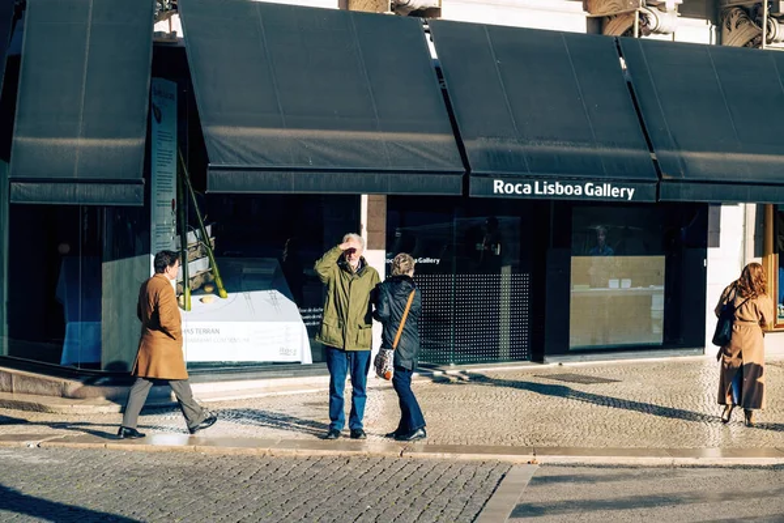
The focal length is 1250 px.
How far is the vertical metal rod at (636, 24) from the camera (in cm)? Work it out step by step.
Edge pixels: (636, 9), (635, 38)
Physical span ≈ 35.9 cm
Apparent span = √((636 - 635)² + (38 - 9)²) = 29 px
Depth = focal length × physical span / apparent span = 1250 × 35.9 / 29 = 1547.4 cm
